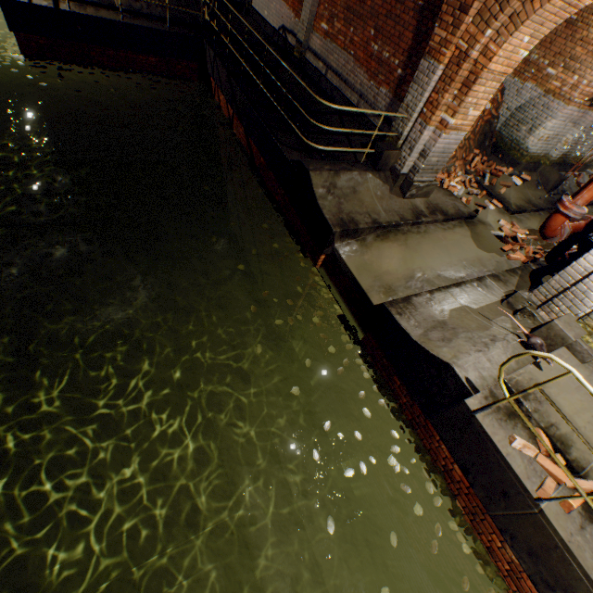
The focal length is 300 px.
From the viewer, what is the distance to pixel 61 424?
691cm

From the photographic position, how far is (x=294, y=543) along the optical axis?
21.1 ft

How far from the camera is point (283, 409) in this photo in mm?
7828

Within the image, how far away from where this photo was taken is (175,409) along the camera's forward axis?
7.69m

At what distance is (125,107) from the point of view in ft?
33.4

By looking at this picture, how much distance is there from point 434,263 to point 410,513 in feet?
14.8

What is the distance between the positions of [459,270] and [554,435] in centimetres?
318

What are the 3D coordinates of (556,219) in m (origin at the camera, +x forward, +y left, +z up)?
(4.27, -3.74, 1.11)

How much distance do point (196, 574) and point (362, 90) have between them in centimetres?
1125

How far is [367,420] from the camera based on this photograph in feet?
18.8

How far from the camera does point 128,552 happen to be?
5.84 m

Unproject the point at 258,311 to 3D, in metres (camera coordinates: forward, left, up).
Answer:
(9.23, 1.17, -0.48)

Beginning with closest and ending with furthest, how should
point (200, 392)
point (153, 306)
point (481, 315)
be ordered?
point (481, 315), point (200, 392), point (153, 306)

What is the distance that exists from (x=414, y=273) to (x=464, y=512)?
12.2ft

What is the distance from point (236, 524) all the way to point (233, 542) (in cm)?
30

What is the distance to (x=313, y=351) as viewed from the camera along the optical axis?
755cm

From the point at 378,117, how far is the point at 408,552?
899 centimetres

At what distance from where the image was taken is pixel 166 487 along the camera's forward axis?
672 cm

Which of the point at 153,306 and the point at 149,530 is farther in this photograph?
the point at 153,306

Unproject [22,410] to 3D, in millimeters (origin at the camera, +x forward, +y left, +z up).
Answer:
(6855, 6331, -2646)

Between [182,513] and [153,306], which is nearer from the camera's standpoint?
[182,513]

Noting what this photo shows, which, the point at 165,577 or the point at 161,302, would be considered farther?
the point at 161,302

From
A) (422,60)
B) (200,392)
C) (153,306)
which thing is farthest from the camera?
(153,306)
